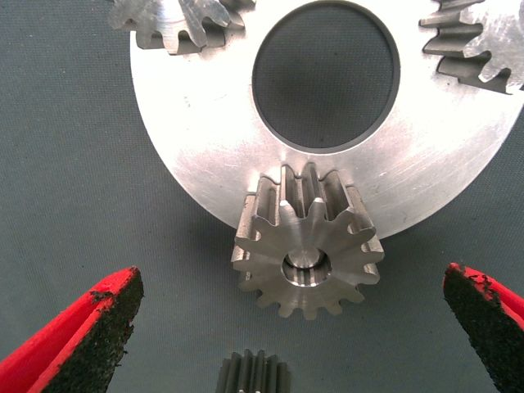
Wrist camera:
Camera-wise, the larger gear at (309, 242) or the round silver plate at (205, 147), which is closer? larger gear
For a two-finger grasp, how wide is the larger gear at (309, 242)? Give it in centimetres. 4.8
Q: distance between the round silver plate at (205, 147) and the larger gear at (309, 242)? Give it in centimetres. 5.5
